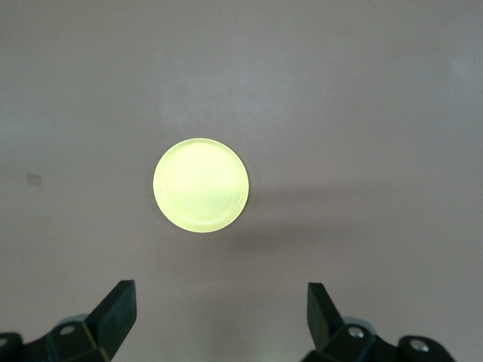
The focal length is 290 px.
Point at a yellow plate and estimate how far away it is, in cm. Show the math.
Position in the image: (200, 181)
Edge pixels: (153, 185), (248, 185)
Size in the image = 248 - 153 = 95 px
Physical size ≈ 18.7 cm
Depth = focal length · physical size / size in the image = 290 · 18.7 / 95 = 57.1 cm
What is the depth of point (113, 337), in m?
0.12
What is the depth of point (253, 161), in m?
0.57
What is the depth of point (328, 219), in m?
0.58
